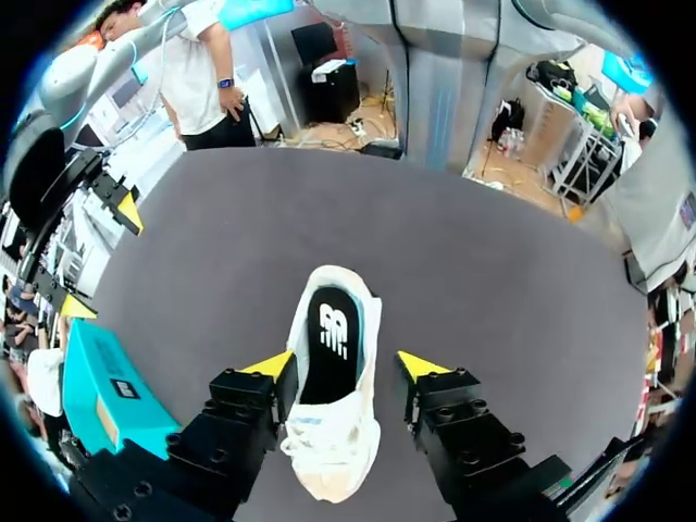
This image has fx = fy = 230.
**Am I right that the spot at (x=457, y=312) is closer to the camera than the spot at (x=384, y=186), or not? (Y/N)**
Y

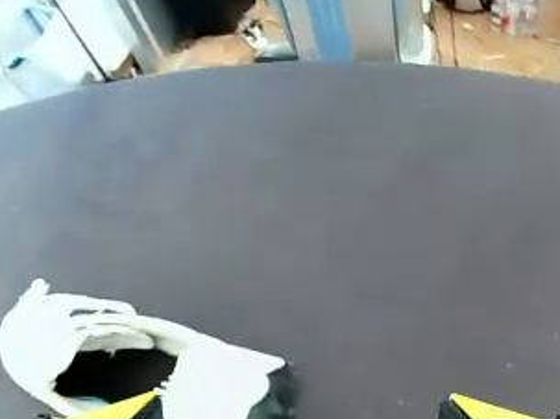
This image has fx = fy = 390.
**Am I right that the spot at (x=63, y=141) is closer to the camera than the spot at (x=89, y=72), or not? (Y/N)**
Y

